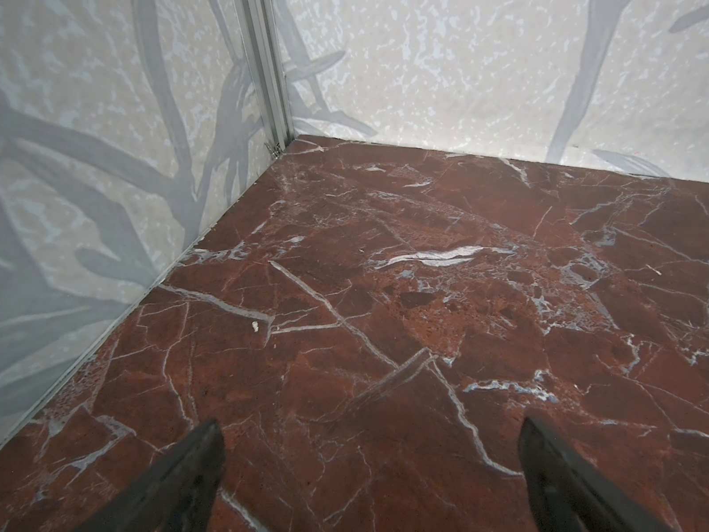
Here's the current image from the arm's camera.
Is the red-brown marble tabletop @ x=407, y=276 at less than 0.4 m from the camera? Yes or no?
yes
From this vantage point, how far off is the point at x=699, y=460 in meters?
0.149 m
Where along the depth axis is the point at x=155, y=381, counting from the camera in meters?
0.199 m
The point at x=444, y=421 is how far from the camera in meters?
0.171 m
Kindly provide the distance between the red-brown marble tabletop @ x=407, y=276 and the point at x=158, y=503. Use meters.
0.201 m
